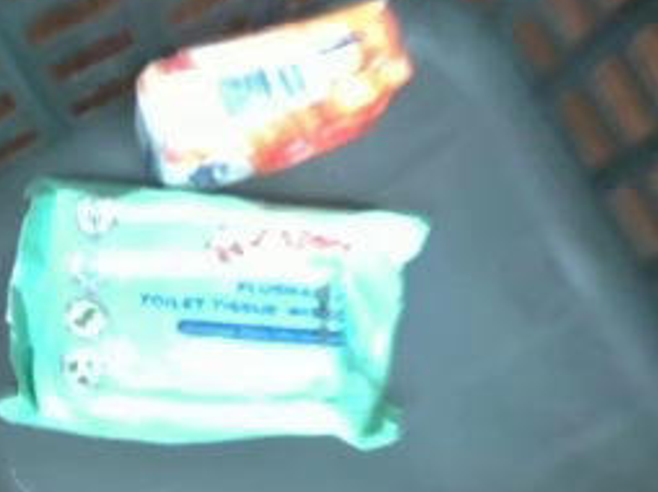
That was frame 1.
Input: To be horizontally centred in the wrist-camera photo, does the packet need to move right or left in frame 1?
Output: right
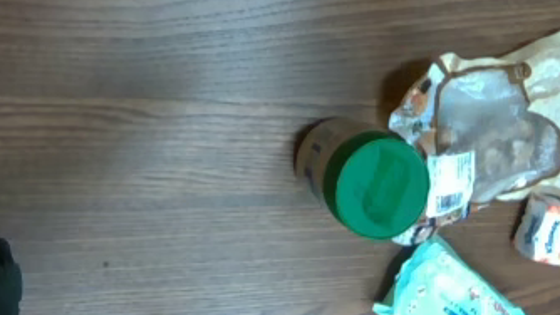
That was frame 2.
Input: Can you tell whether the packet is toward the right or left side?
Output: right
